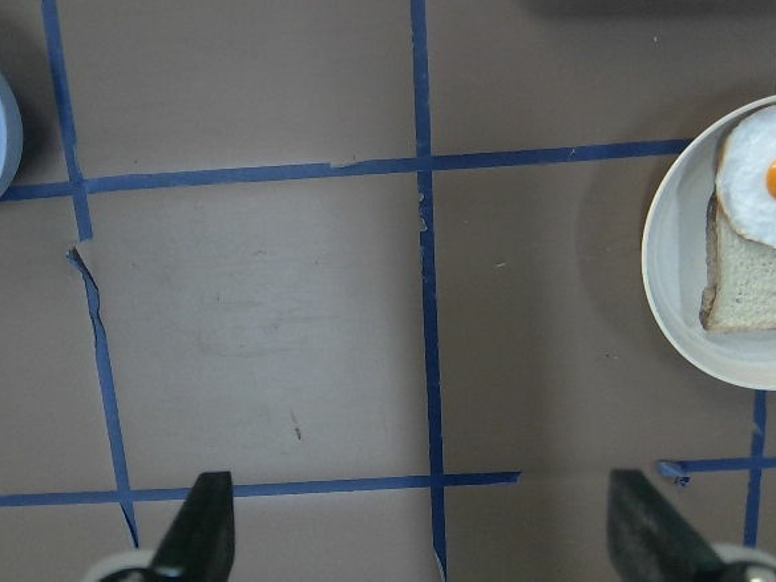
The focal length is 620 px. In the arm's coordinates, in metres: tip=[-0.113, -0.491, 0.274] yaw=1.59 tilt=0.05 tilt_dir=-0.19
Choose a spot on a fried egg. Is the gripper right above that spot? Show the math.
Fried egg: pixel (752, 177)
Spot straight below the gripper: (391, 284)
Error right in the picture ≈ 0.230 m
Error up in the picture ≈ 0.072 m
Picture right, in the arm's axes = (cos(yaw), sin(yaw)) = (cos(1.59), sin(1.59)) = (-0.019, 1.000)
Picture up, in the arm's axes = (-sin(yaw), cos(yaw)) = (-1.000, -0.019)
Move = error right × picture right + error up × picture up = 0.230 × (-0.019, 1.000) + 0.072 × (-1.000, -0.019) = (-0.076, 0.229) m
New position = tip + move = (-0.113, -0.491) + (-0.076, 0.229) = (-0.189, -0.262) m
Distance to move = √((-0.076)² + 0.229²) = 0.241 m
Lined up (within 0.02 m)? 0.241 ≥ 0.02, so no
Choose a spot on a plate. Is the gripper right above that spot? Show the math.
Plate: pixel (750, 359)
Spot straight below the gripper: (391, 284)
Error right in the picture ≈ 0.253 m
Error up in the picture ≈ -0.057 m
Picture right, in the arm's axes = (cos(yaw), sin(yaw)) = (cos(1.59), sin(1.59)) = (-0.019, 1.000)
Picture up, in the arm's axes = (-sin(yaw), cos(yaw)) = (-1.000, -0.019)
Move = error right × picture right + error up × picture up = 0.253 × (-0.019, 1.000) + (-0.057) × (-1.000, -0.019) = (0.052, 0.254) m
New position = tip + move = (-0.113, -0.491) + (0.052, 0.254) = (-0.061, -0.237) m
Distance to move = √(0.052² + 0.254²) = 0.259 m
Lined up (within 0.02 m)? 0.259 ≥ 0.02, so no
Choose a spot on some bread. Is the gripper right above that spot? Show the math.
Bread: pixel (746, 295)
Spot straight below the gripper: (391, 284)
Error right in the picture ≈ 0.239 m
Error up in the picture ≈ -0.009 m
Picture right, in the arm's axes = (cos(yaw), sin(yaw)) = (cos(1.59), sin(1.59)) = (-0.019, 1.000)
Picture up, in the arm's axes = (-sin(yaw), cos(yaw)) = (-1.000, -0.019)
Move = error right × picture right + error up × picture up = 0.239 × (-0.019, 1.000) + (-0.009) × (-1.000, -0.019) = (0.004, 0.239) m
New position = tip + move = (-0.113, -0.491) + (0.004, 0.239) = (-0.109, -0.252) m
Distance to move = √(0.004² + 0.239²) = 0.239 m
Lined up (within 0.02 m)? 0.239 ≥ 0.02, so no
